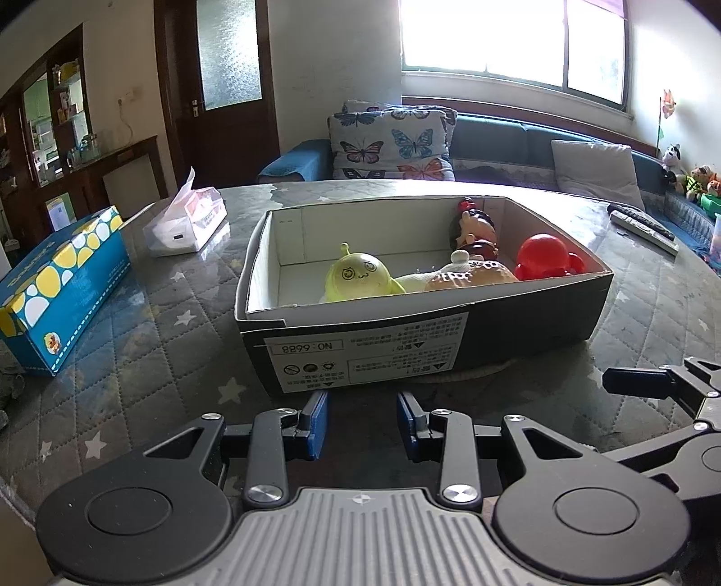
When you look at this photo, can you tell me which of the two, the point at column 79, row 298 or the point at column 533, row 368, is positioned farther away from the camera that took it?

The point at column 79, row 298.

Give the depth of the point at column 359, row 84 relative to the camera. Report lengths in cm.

158.7cm.

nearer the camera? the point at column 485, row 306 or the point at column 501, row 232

The point at column 485, row 306.

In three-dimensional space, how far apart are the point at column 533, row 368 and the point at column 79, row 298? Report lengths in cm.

45.3cm.

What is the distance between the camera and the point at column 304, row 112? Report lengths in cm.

170.1cm.

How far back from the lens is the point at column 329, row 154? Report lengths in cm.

155.0cm.

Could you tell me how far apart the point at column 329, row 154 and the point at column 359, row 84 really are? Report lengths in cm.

52.9cm.

